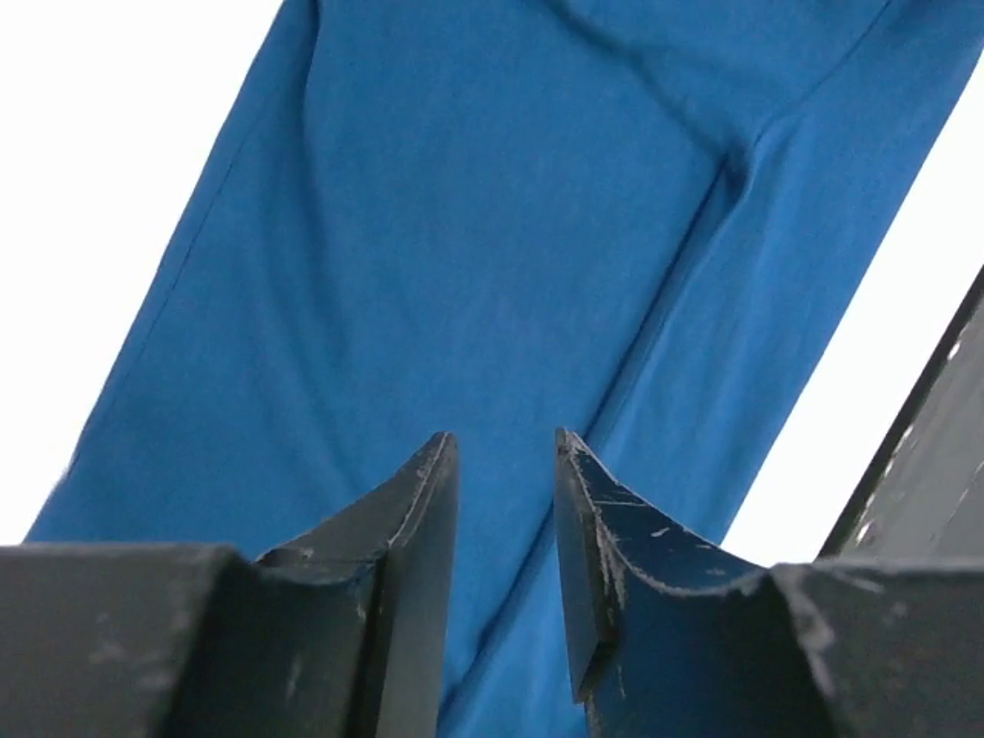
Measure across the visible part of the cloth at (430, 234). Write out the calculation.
Real span ≈ 30.0 cm
Edges: (219, 134), (791, 407)
Span in the image = √((791 - 219)² + (407 - 134)²) = 634 px
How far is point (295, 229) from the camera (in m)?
0.24
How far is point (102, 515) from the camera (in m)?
0.24
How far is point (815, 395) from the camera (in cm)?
32.9
